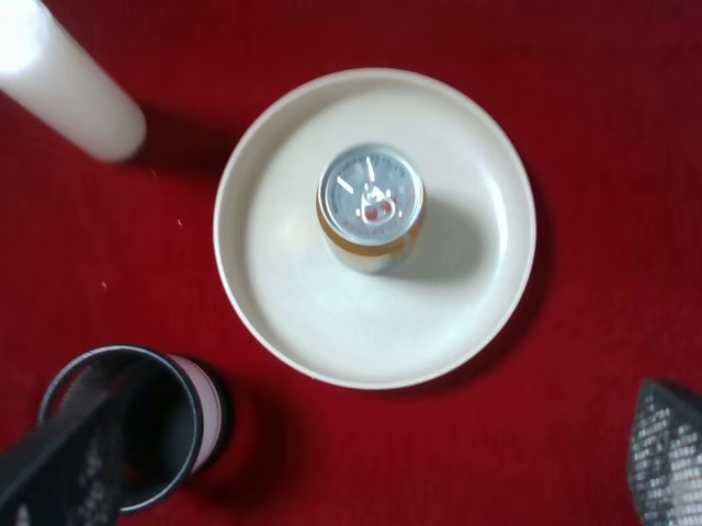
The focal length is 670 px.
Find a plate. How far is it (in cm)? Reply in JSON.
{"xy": [349, 328], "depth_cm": 45.6}
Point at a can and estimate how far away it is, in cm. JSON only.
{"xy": [371, 199], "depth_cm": 37.9}
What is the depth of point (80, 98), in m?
0.393
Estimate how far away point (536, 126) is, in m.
0.477
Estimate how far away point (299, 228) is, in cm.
46.7
